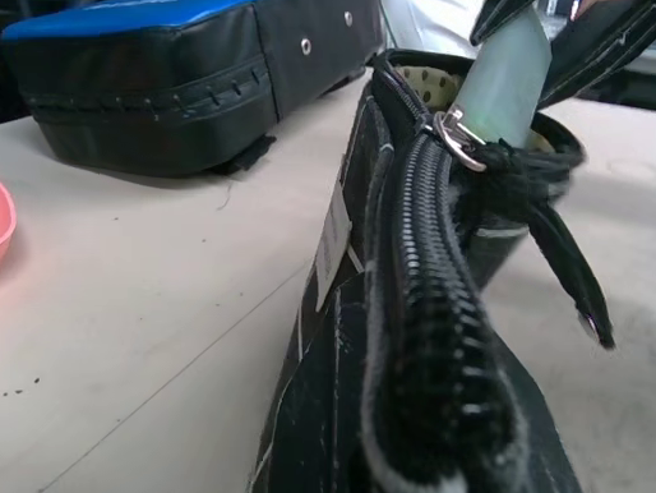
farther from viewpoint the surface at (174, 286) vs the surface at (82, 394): the surface at (174, 286)
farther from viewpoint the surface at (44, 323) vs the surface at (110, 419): the surface at (44, 323)
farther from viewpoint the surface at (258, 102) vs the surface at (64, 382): the surface at (258, 102)
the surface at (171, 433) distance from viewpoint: 19.5cm
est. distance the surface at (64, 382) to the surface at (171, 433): 6.0cm
